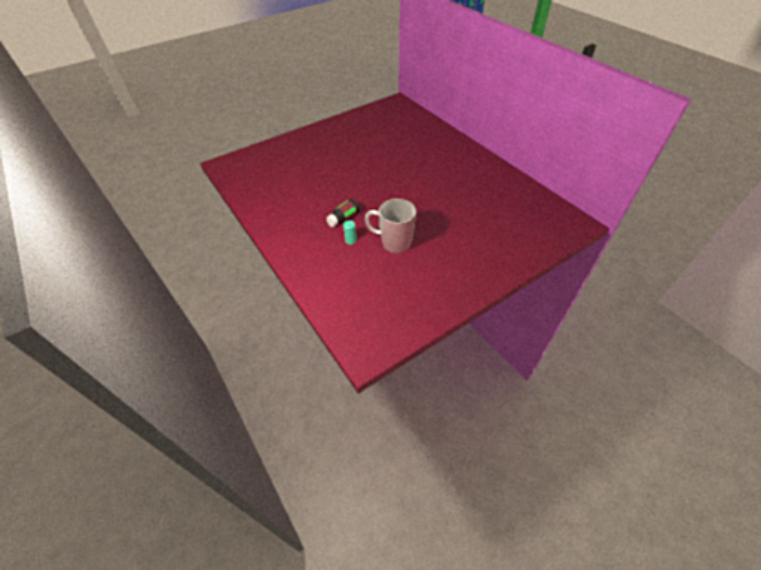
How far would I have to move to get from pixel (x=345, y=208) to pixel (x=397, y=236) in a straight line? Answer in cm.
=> 19.6 cm
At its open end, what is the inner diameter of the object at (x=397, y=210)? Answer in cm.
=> 8.5 cm
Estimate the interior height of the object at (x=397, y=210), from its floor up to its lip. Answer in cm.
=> 10.7 cm
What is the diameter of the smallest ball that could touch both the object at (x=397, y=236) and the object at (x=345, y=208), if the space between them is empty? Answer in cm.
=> 7.8 cm
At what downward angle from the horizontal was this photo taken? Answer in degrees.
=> 51 degrees
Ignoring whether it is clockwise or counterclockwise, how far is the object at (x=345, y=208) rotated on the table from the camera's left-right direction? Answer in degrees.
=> 46 degrees
